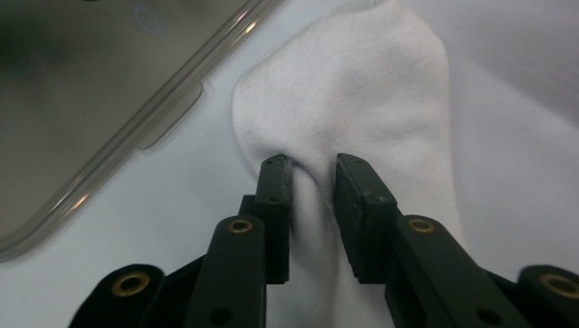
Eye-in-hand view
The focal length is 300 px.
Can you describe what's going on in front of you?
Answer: My two dark gripper fingers are on either side of a folded piece of white, soft-looking fabric, with a fold of it bunched up between them. The fabric lies on a pale surface. At the upper left is part of a see-through plastic container or lid with a rounded corner.
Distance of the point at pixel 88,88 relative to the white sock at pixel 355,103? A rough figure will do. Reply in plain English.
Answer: Approximately 15 centimetres.
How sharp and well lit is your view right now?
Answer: It's somewhat dim and soft, with slight blur and a bluish cast.
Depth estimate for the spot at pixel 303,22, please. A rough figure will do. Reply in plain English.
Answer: Roughly 14 centimetres.
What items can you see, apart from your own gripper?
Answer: A white piece of fabric, a clear plastic container or lid, and the pale surface beneath them.
